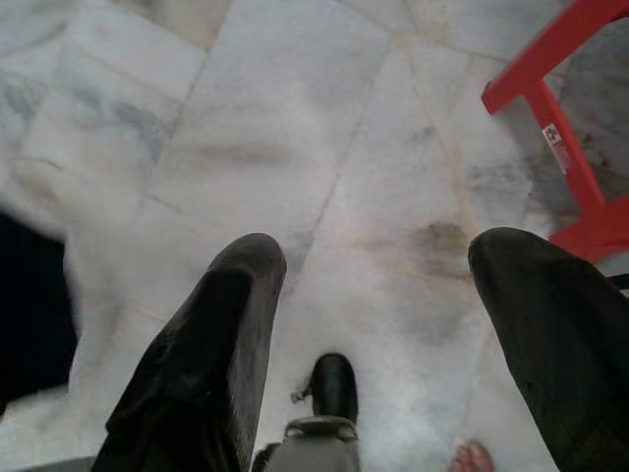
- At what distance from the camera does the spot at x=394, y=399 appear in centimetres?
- 63.0 centimetres.
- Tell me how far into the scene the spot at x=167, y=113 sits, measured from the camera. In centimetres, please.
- 69.3 centimetres.
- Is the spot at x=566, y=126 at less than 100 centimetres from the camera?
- Yep.
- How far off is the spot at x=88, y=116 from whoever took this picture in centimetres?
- 70.4 centimetres.
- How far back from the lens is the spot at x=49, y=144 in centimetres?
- 70.5 centimetres.
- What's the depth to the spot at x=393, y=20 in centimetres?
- 68.4 centimetres.
